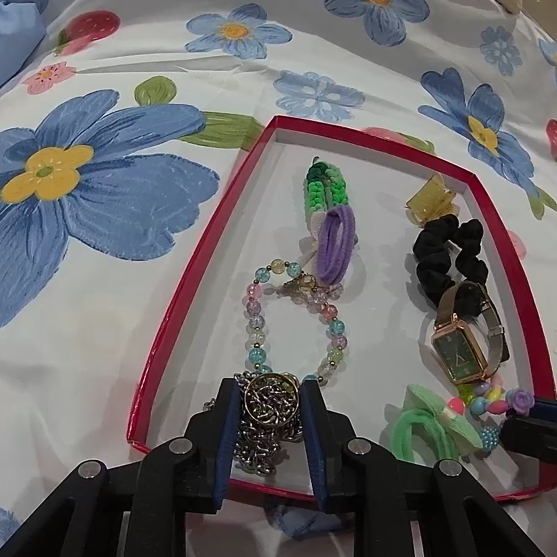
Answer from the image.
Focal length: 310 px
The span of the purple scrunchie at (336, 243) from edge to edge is 0.8 inches.
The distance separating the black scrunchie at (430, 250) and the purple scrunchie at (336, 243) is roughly 2.6 inches.
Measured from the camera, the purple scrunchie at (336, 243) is 6.6 inches away.
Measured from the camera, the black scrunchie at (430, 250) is 6.9 inches away.
